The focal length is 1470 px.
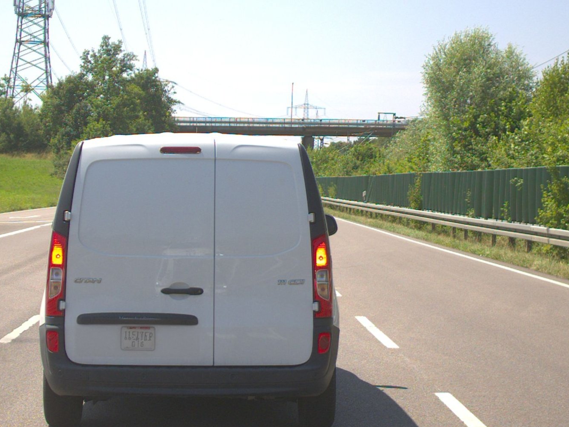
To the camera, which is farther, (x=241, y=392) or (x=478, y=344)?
(x=478, y=344)

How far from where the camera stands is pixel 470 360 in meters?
12.7

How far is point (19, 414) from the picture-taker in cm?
944

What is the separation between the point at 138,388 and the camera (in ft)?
27.0

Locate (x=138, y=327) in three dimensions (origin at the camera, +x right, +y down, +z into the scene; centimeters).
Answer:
(-82, 63, 821)

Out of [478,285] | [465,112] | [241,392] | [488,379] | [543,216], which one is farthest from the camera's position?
[465,112]

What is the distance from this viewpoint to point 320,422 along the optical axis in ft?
28.3

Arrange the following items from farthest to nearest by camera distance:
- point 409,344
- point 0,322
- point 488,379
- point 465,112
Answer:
1. point 465,112
2. point 0,322
3. point 409,344
4. point 488,379

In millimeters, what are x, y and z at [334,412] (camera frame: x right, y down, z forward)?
(284, 1119, 8340)

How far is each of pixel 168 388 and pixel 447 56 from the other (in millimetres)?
48905

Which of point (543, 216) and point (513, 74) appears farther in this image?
point (513, 74)

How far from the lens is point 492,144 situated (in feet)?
172

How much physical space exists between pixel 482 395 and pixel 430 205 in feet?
124

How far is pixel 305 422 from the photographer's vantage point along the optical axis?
8.43m

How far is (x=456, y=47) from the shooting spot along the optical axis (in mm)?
56496

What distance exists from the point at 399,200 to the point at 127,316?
4982 cm

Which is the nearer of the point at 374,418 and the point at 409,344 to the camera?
the point at 374,418

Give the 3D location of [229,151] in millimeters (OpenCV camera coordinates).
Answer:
(-311, -351, 8327)

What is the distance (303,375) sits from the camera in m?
8.30

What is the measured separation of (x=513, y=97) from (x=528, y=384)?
143 feet

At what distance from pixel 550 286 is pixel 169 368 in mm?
14860

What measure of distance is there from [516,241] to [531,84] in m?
22.1

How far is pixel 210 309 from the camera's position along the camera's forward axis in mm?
8216
